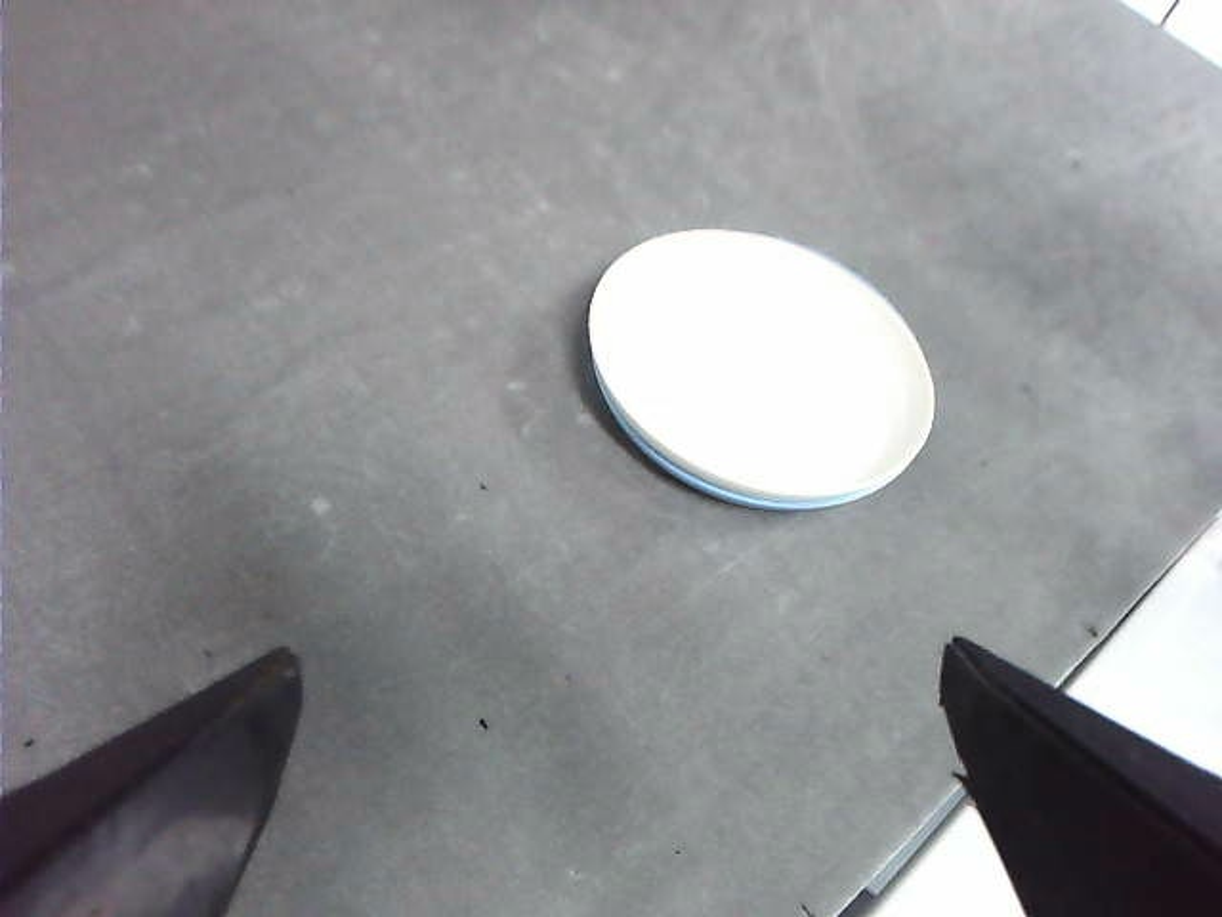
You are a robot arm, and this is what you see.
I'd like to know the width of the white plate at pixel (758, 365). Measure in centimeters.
Somewhere near 20.0 centimeters.
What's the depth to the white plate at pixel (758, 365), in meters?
Maybe 0.518 meters.
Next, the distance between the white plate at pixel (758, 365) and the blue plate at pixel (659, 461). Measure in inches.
I get 4.0 inches.
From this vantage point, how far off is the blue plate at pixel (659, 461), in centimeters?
The blue plate at pixel (659, 461) sits about 46.0 centimeters away.
